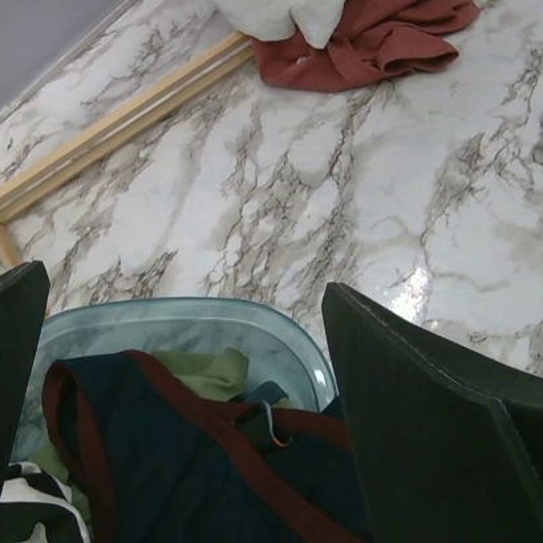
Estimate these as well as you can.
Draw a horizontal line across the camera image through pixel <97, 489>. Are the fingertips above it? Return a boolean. true
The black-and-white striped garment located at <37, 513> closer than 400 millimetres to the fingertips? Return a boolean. true
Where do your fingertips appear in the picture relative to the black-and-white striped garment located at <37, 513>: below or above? above
